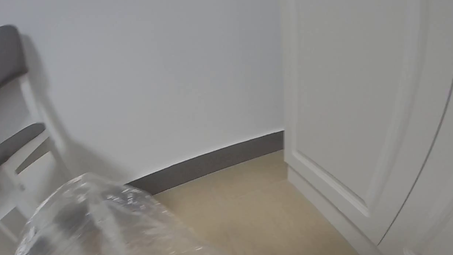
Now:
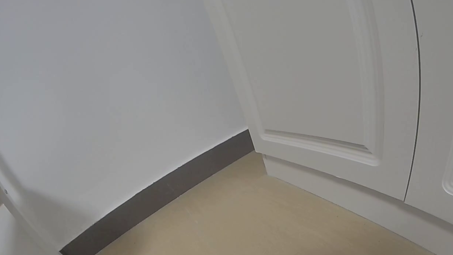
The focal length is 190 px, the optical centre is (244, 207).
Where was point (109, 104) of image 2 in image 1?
[166, 83]
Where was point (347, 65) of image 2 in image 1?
[372, 145]
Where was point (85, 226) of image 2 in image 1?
[121, 182]
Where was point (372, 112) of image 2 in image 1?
[376, 183]
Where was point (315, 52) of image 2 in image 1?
[354, 122]
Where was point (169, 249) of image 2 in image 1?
[194, 221]
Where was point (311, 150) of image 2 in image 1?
[326, 183]
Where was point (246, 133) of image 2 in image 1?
[280, 134]
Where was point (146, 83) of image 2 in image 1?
[204, 71]
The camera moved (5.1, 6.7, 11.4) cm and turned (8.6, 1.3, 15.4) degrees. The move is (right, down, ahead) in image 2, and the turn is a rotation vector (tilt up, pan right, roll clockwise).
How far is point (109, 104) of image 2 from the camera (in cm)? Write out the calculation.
Same point in image 1: (166, 83)
Lens distortion: too large to triangulate
Depth ≈ 44.0 cm
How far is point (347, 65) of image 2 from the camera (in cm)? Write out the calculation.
Same point in image 1: (372, 145)
Lens distortion: too large to triangulate
Depth ≈ 19.7 cm
